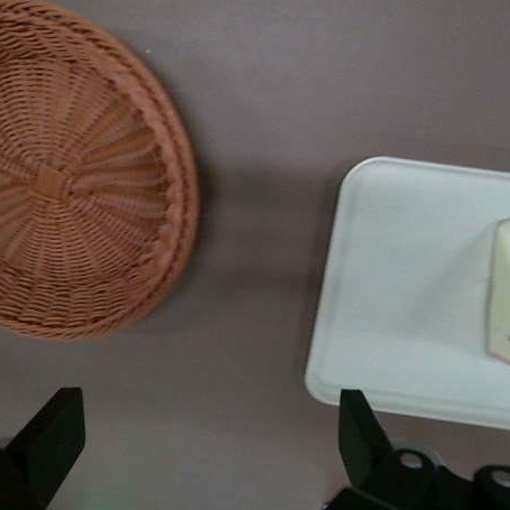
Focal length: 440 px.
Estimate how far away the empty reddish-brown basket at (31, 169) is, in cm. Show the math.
Physical span ≈ 28.8 cm
Edges: (42, 3), (42, 336)
Span in the image = 336 − 3 = 333 px
Distance from the camera = focal length × physical span / span in the image = 440 × 28.8 / 333 = 38.1 cm
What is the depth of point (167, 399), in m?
0.499
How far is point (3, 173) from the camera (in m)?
0.415
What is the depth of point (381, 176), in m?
0.395
